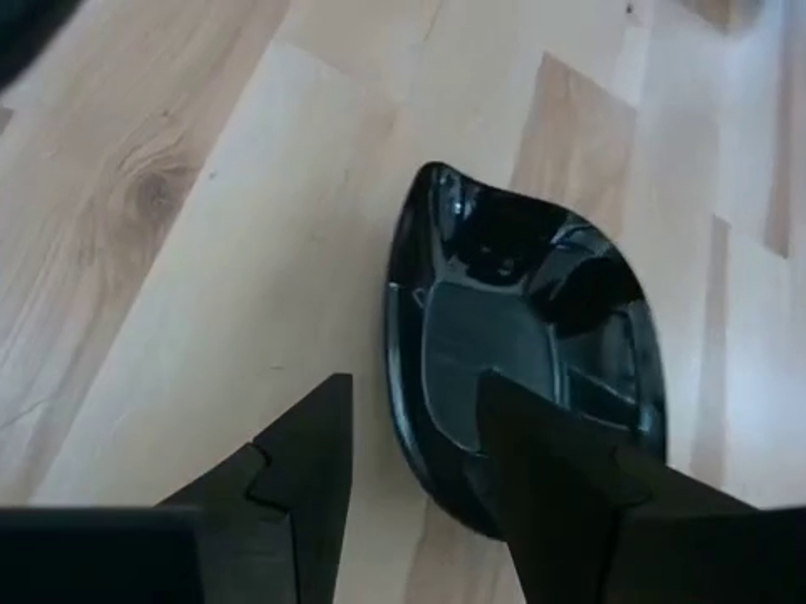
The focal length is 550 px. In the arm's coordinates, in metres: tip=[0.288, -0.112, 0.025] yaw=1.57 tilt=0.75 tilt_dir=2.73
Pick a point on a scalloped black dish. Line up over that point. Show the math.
Scalloped black dish: pixel (512, 292)
Spot straight below the gripper: (397, 410)
Error right in the picture ≈ 0.042 m
Error up in the picture ≈ 0.037 m
Picture right, in the arm's axes = (cos(yaw), sin(yaw)) = (cos(1.57), sin(1.57)) = (0.001, 1.000)
Picture up, in the arm's axes = (-sin(yaw), cos(yaw)) = (-1.000, 0.001)
Move = error right * picture right + error up * picture up = 0.042 * (0.001, 1.000) + 0.037 * (-1.000, 0.001) = (-0.037, 0.042) m
Target = tip + move = (0.288, -0.112) + (-0.037, 0.042) = (0.251, -0.070) m
Length of the move = sqrt((-0.037)^2 + 0.042^2) = 0.056 m
Lined up before moving (within 0.02 m)? 0.056 >= 0.02, so no
